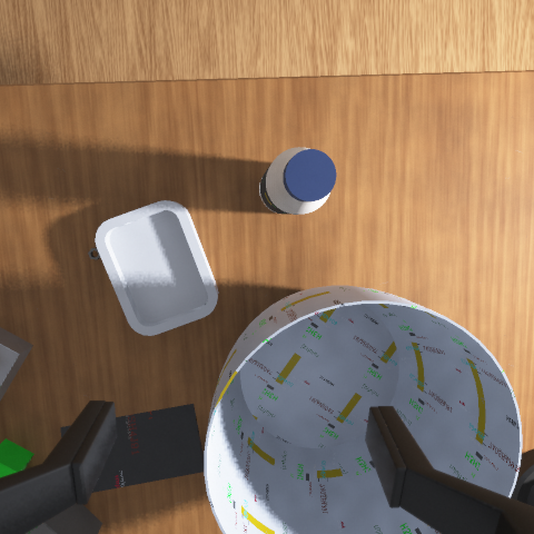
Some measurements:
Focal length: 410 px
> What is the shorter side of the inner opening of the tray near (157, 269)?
Approximately 7 cm.
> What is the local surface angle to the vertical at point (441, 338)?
Approximately 7°.
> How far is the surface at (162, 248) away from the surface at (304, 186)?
Approximately 17 cm.
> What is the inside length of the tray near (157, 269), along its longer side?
Approximately 9 cm.
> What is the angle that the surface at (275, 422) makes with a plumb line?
Approximately 90°.
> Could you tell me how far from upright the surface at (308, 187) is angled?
Approximately 90°.
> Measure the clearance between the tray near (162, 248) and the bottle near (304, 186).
Approximately 7 cm.
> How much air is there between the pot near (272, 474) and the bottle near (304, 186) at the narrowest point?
Approximately 6 cm.
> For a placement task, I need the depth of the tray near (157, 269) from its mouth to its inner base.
Approximately 1 cm.
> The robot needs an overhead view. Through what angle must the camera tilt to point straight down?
Approximately 9°.
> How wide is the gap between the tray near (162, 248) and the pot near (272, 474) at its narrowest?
Approximately 3 cm.
